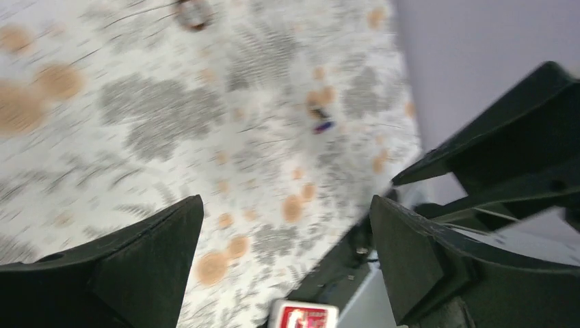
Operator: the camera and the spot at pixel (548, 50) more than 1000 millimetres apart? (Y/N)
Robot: N
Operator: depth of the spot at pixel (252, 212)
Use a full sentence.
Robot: Looking through the camera, the spot at pixel (252, 212) is about 389 millimetres away.
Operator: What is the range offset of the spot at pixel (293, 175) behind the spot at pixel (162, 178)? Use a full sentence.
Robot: The difference in camera distance, the spot at pixel (293, 175) minus the spot at pixel (162, 178), is 136 millimetres.
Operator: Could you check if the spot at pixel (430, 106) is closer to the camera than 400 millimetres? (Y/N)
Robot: N
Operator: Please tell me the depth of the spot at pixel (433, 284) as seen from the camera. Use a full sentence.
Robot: The depth of the spot at pixel (433, 284) is 83 millimetres.
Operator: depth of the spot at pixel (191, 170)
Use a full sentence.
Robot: The depth of the spot at pixel (191, 170) is 328 millimetres.
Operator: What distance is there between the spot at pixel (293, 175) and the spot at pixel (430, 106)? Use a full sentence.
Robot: The distance from the spot at pixel (293, 175) to the spot at pixel (430, 106) is 498 millimetres.
